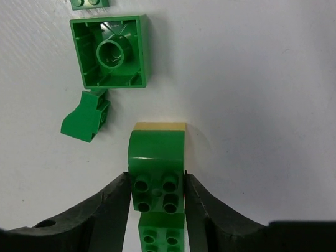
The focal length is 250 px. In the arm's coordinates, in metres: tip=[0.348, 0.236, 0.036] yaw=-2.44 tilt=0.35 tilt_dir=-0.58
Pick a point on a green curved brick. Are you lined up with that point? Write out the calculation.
Green curved brick: pixel (157, 155)
Where the gripper would land: (156, 178)
Error right in the image ≈ 0.002 m
Error up in the image ≈ 0.019 m
Image right, in the arm's axes = (cos(yaw), sin(yaw)) = (cos(-2.44), sin(-2.44)) = (-0.764, -0.645)
Image up, in the arm's axes = (-sin(yaw), cos(yaw)) = (0.645, -0.764)
Move = error right × image right + error up × image up = 0.002 × (-0.764, -0.645) + 0.019 × (0.645, -0.764) = (0.011, -0.016) m
Target = tip + move = (0.348, 0.236) + (0.011, -0.016) = (0.359, 0.220) m
Distance to move = √(0.011² + (-0.016)²) = 0.019 m
Lined up (within 0.02 m)? 0.019 < 0.02, so yes
